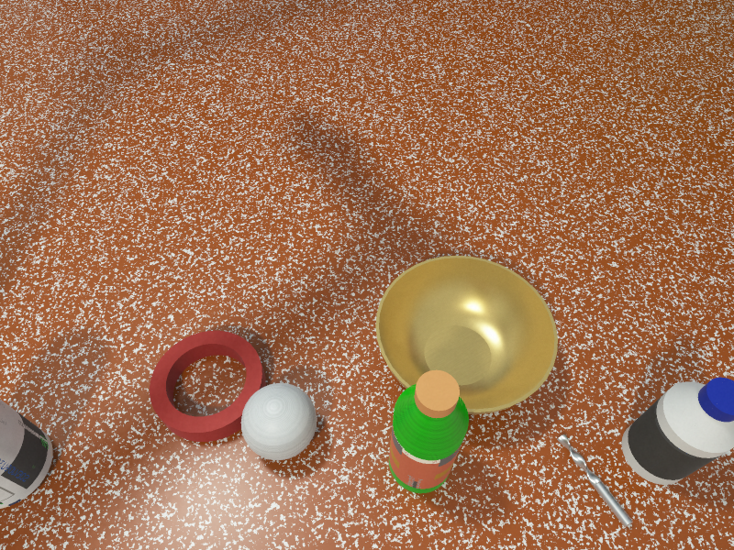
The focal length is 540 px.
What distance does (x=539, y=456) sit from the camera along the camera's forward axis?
499 millimetres

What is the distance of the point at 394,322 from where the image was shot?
0.551 metres

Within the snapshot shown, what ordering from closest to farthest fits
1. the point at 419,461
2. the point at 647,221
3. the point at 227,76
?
the point at 419,461 → the point at 647,221 → the point at 227,76

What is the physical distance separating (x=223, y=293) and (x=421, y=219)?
0.833 ft

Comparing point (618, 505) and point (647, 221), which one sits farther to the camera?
point (647, 221)

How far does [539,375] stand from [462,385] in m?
0.077

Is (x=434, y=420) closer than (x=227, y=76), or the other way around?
(x=434, y=420)

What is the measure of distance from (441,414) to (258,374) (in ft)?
0.717

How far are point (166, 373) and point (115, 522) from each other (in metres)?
0.132

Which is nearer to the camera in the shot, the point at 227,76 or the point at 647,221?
the point at 647,221

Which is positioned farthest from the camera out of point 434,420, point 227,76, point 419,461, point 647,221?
point 227,76

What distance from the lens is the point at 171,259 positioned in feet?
2.081

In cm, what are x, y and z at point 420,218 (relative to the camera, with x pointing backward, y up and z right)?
(-67.3, 7.0, 6.7)

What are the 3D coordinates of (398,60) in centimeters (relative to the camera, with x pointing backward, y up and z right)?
(-87.5, 34.7, 5.1)

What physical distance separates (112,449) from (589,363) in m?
0.472

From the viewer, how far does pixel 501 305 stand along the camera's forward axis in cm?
56.8

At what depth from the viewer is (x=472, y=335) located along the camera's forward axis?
57.0cm

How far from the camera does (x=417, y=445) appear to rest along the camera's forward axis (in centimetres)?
39.2

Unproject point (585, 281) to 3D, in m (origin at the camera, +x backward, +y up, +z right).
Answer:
(-0.616, -0.008, 0.249)

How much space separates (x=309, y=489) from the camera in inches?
18.98

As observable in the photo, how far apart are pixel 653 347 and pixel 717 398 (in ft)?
0.568

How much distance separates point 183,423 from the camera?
49.3 cm

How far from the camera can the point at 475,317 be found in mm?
579
